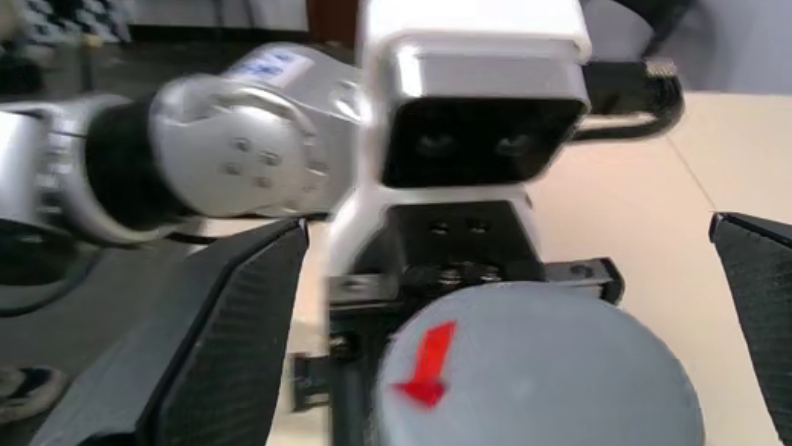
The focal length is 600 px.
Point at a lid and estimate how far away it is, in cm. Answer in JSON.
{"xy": [533, 423], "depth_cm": 7.6}
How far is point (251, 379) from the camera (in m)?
0.075
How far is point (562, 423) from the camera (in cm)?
7.7
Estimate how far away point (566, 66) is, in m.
0.127
